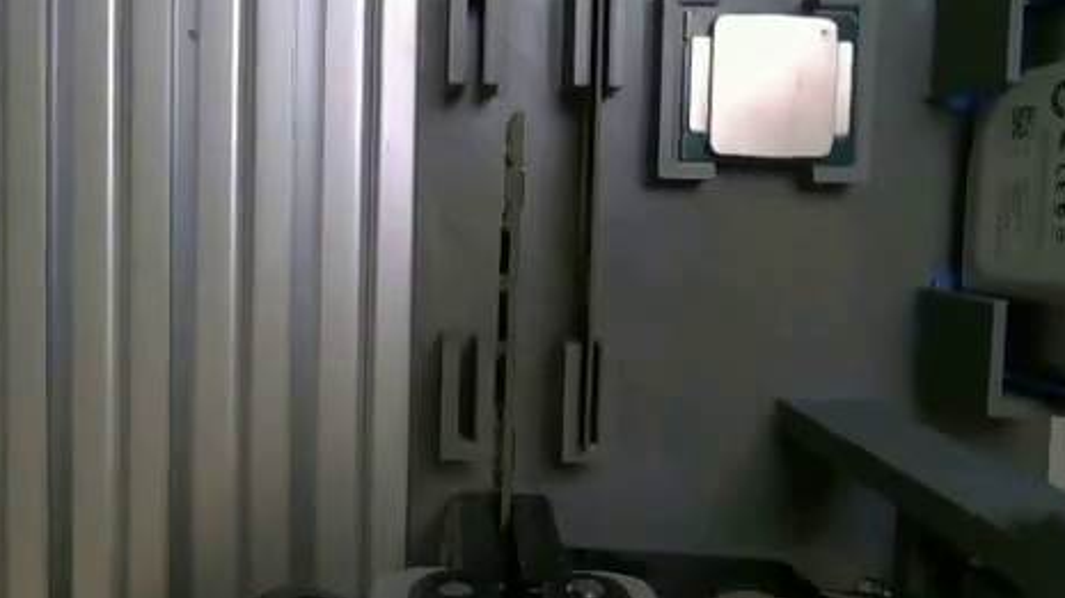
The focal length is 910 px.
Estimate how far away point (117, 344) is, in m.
0.29
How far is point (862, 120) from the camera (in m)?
0.27
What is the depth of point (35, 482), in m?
0.29
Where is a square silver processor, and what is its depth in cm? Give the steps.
Location: (770, 72)
Edge pixels: (690, 87), (850, 87)
Span in the image = 850 - 690 = 160 px
Physical span ≈ 4.9 cm
Distance = focal length · physical span / span in the image = 910 · 4.9 / 160 = 27.9 cm
